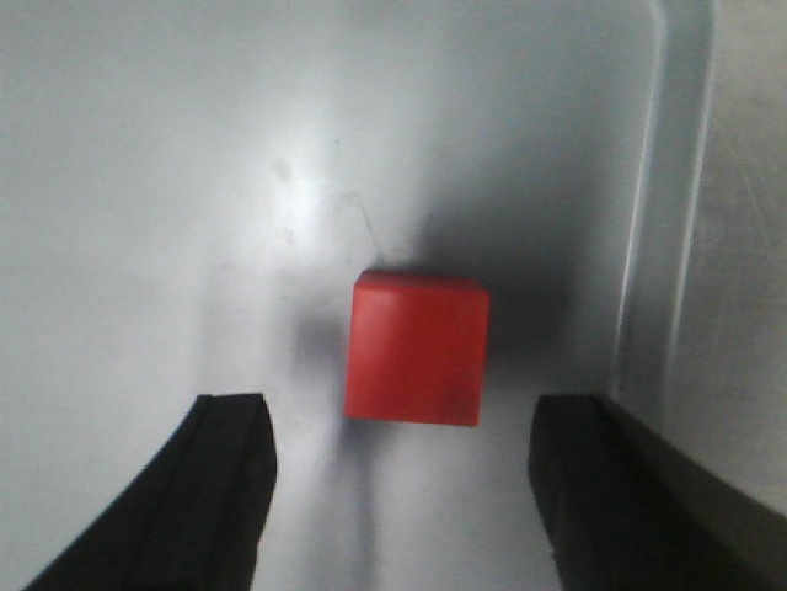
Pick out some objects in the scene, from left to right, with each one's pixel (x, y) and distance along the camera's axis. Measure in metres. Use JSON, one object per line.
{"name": "gray plastic tray", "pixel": [196, 195], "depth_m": 0.186}
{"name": "red cube", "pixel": [417, 345], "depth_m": 0.153}

